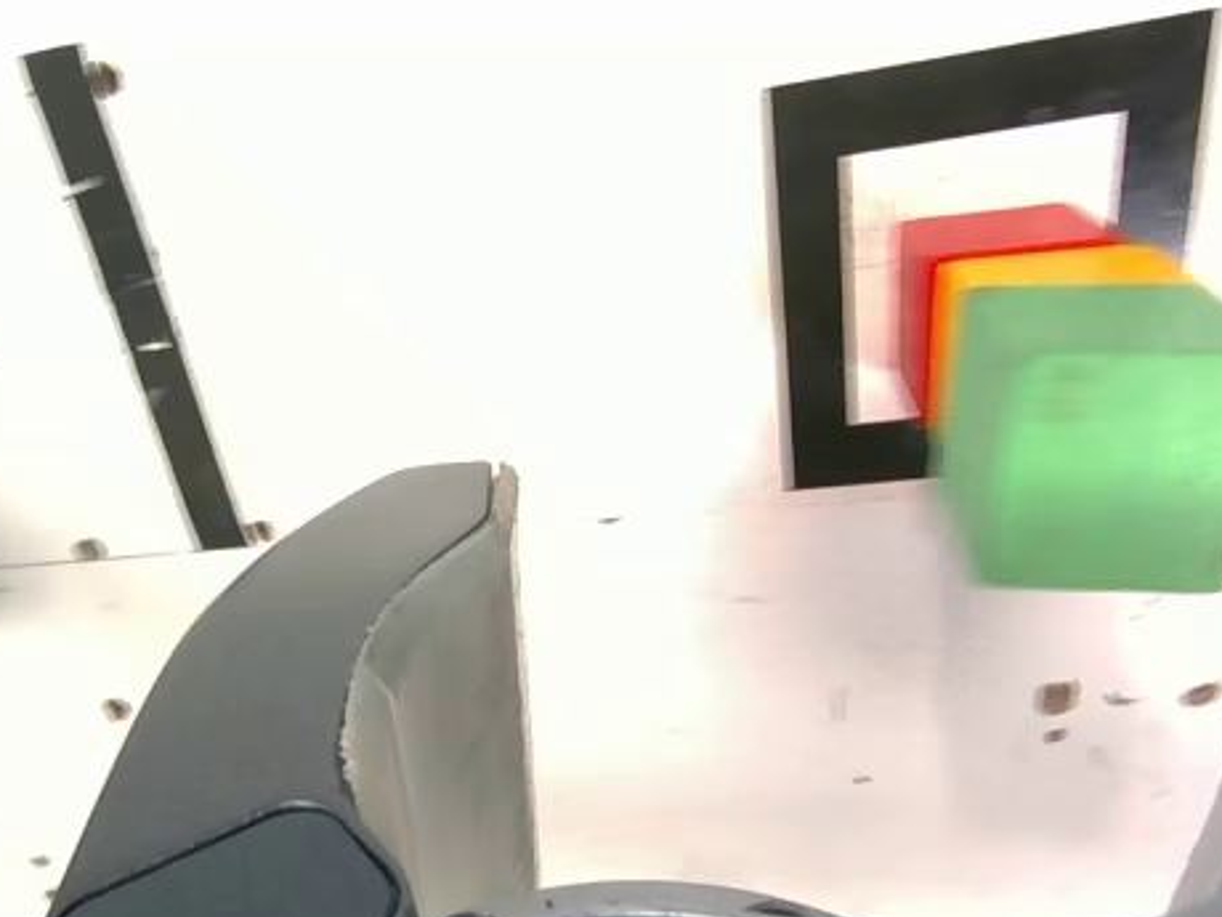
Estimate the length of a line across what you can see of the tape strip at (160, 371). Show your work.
Real span ≈ 14.9 cm
Edge pixels: (51, 53), (221, 548)
Span in pixels = sqrt((221 - 51)^2 + (548 - 53)^2) = 523 px
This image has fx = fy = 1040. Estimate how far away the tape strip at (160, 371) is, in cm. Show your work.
Depth = focal length * real span / span in pixels = 1040 * 14.9 / 523 = 29.6 cm
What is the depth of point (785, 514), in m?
0.30
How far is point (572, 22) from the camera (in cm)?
25.0
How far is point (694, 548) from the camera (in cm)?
31.2
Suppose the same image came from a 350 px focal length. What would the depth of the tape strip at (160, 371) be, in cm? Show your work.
Depth = focal length * real span / span in pixels = 350 * 14.9 / 523 = 10.0 cm
